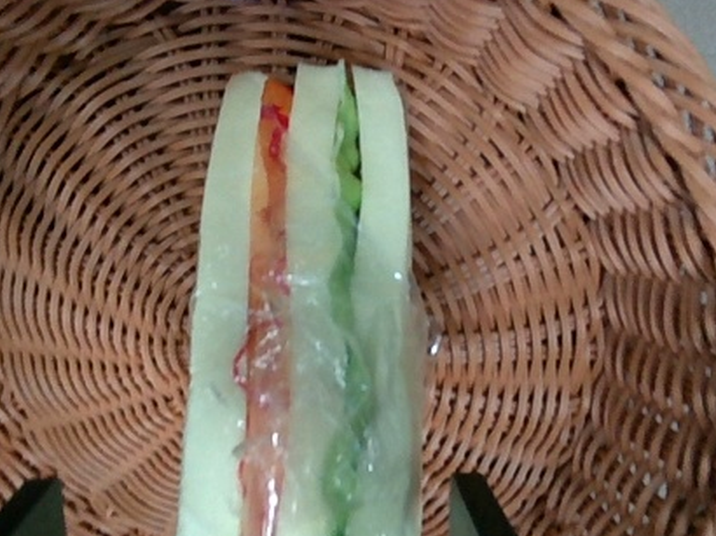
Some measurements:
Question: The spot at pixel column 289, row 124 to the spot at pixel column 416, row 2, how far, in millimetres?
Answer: 46

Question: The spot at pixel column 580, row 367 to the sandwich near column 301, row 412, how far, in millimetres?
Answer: 113

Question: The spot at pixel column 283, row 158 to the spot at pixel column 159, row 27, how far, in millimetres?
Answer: 69

